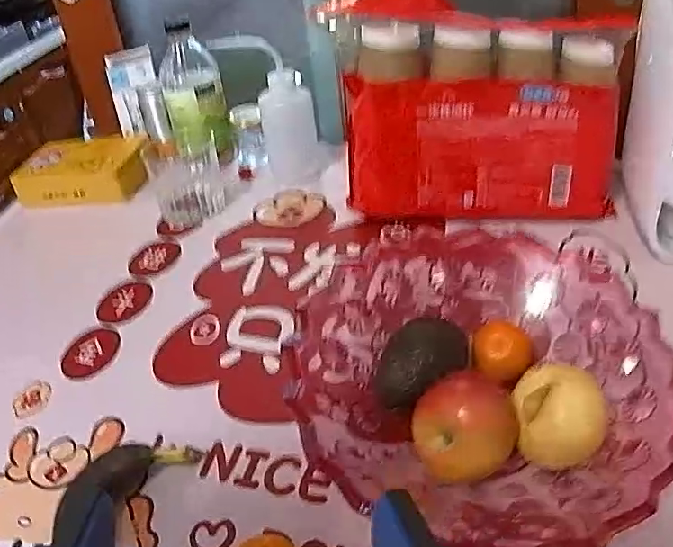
What distance is the yellow apple seen at (560, 415) from the camera at? A rough figure will do.
About 12 inches.
Estimate depth: the surface at (663, 253). A rough figure will do.
About 20 inches.
How far is the orange seen at (501, 351) from where the picture was taken? A rough figure will do.
About 15 inches.
